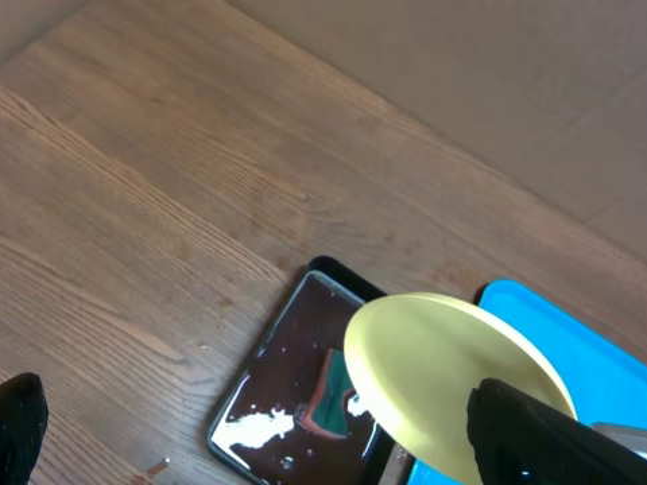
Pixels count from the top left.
**Question:** Exercise: find the lateral displacement from the fingertips to the pale yellow-green plate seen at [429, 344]. (in inches) Tell me briefly.
**Answer:** Best guess: 5.3 in right.

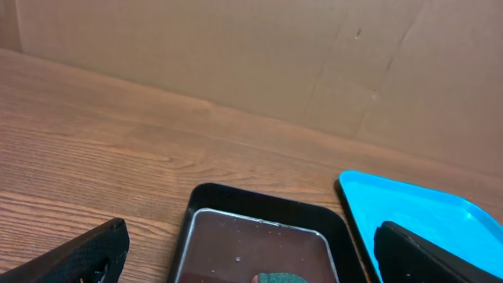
**Question:** Exercise: find the lateral displacement from the fingertips to the black tray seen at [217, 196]. (in inches) Tell me briefly.
**Answer:** Best guess: 1.7 in left.

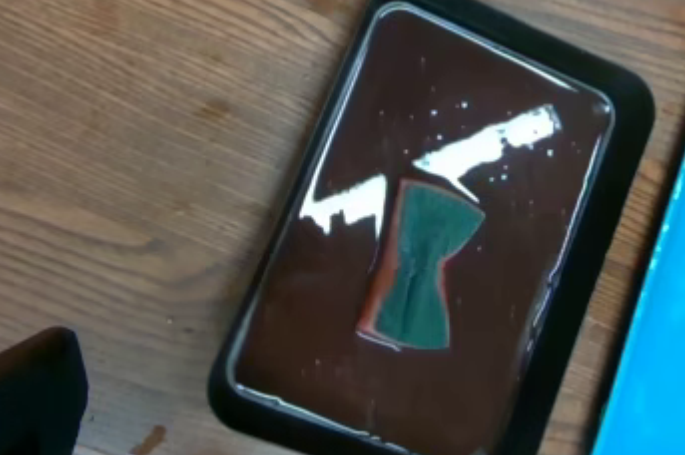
**Question:** Exercise: find the lateral displacement from the fingertips to the black tray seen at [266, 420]. (in inches) Tell me briefly.
**Answer:** Best guess: 3.0 in left.

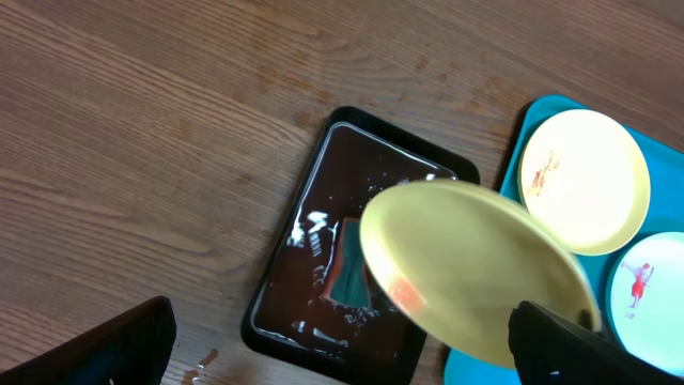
**Question:** Exercise: find the lateral displacement from the fingertips to the black tray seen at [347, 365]. (in inches) Tell me briefly.
**Answer:** Best guess: 0.2 in right.

